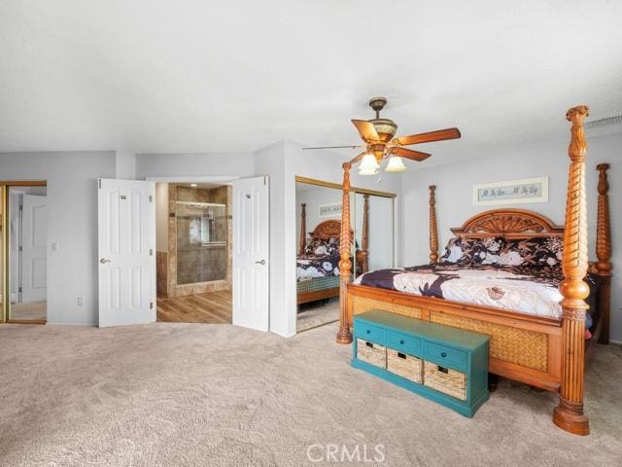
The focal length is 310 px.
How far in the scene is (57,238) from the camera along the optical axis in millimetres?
4254

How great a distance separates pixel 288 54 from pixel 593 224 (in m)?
4.09

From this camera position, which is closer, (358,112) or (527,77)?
(527,77)

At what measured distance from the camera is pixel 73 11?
1607 millimetres

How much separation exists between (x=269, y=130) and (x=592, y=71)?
278 centimetres

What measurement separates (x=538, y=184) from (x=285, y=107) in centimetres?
360

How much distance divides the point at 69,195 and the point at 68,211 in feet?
0.76

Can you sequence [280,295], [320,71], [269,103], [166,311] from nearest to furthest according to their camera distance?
[320,71] < [269,103] < [280,295] < [166,311]

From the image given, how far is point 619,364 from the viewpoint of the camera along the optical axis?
2.95m

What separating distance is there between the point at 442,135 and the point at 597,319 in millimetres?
2742

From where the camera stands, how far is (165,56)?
6.72 feet

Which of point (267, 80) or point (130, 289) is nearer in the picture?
point (267, 80)

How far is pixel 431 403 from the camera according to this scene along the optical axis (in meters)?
2.28

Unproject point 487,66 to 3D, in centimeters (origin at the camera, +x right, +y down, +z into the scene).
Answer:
(124, -117, 217)

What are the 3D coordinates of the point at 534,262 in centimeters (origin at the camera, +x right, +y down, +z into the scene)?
(271, 35, 375)

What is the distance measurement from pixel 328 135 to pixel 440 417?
2.90m

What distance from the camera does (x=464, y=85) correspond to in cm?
244

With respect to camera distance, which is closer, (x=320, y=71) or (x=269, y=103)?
(x=320, y=71)

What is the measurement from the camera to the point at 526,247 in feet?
12.9

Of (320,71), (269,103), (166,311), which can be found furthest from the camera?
(166,311)

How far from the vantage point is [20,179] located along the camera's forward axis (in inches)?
169

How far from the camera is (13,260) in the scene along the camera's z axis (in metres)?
5.14

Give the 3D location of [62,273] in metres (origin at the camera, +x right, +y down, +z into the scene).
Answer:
(-3.41, 0.55, 4.25)
